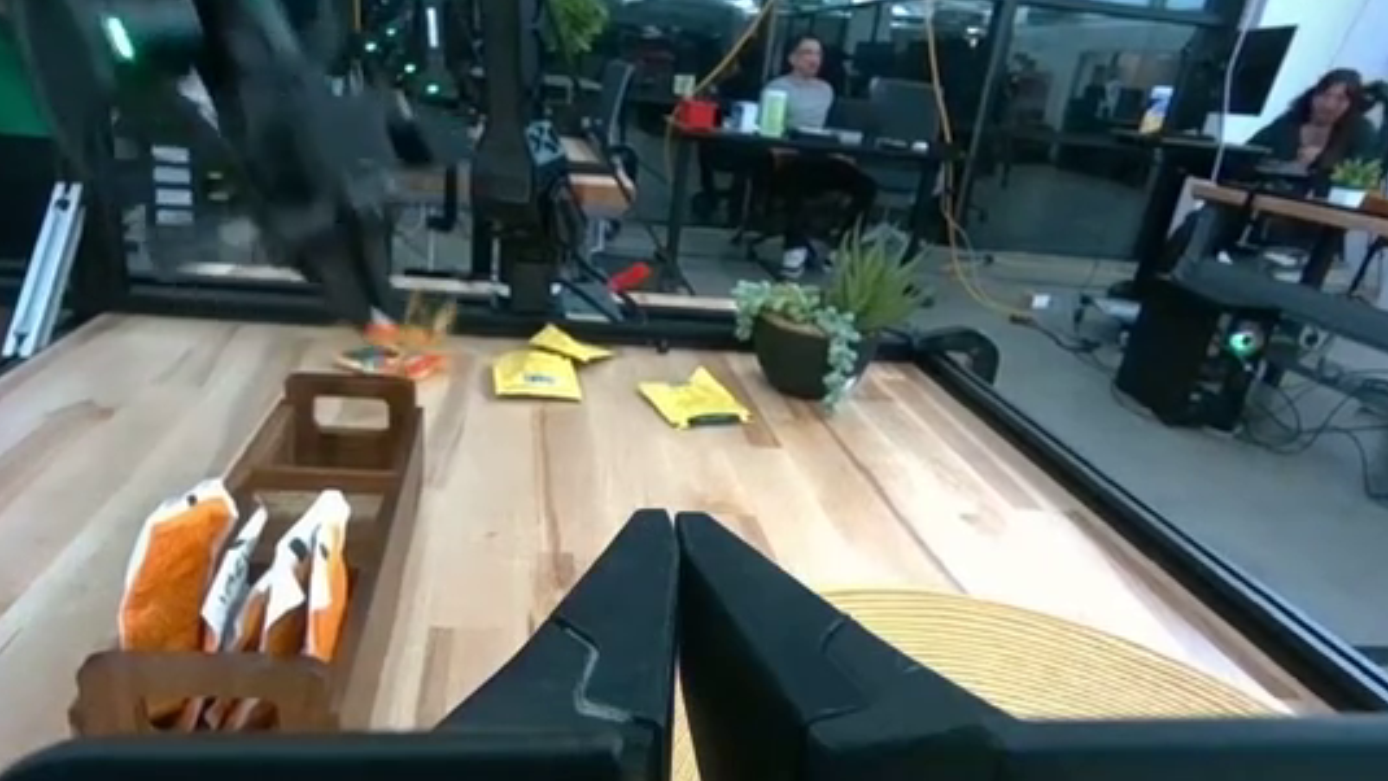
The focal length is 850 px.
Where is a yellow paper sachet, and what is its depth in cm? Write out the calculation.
Pixel: (535, 374)
Edge pixels: (493, 371), (576, 377)
Span in pixels = sqrt((576 - 493)^2 + (377 - 371)^2) = 83 px
Physical span ≈ 6.4 cm
Distance from the camera = focal length * physical span / span in pixels = 850 * 6.4 / 83 = 65.5 cm
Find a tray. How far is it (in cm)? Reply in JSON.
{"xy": [276, 470], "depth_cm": 39.2}
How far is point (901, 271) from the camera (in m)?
0.650
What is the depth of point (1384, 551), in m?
2.424
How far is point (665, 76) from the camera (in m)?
4.272
